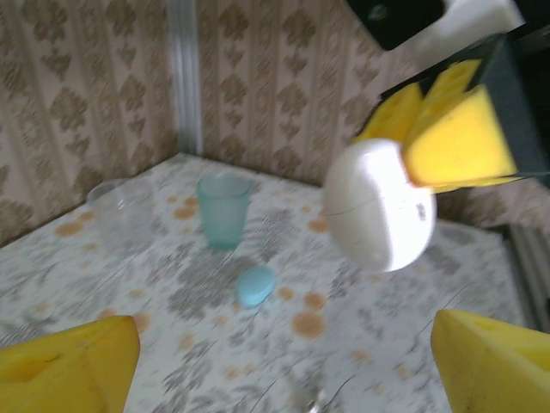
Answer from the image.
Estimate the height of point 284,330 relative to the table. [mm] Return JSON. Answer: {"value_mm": 0}
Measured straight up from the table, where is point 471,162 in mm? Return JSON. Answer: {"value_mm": 285}
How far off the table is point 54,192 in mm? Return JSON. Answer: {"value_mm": 36}
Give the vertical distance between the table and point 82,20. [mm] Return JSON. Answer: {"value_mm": 288}
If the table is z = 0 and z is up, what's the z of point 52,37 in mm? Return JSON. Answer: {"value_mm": 265}
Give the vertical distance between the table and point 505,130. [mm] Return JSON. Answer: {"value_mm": 295}
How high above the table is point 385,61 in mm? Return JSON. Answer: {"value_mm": 255}
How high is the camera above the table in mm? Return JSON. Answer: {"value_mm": 329}
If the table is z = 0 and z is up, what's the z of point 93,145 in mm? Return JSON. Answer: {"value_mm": 89}
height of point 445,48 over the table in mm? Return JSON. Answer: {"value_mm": 316}
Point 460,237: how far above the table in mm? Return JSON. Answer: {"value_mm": 0}
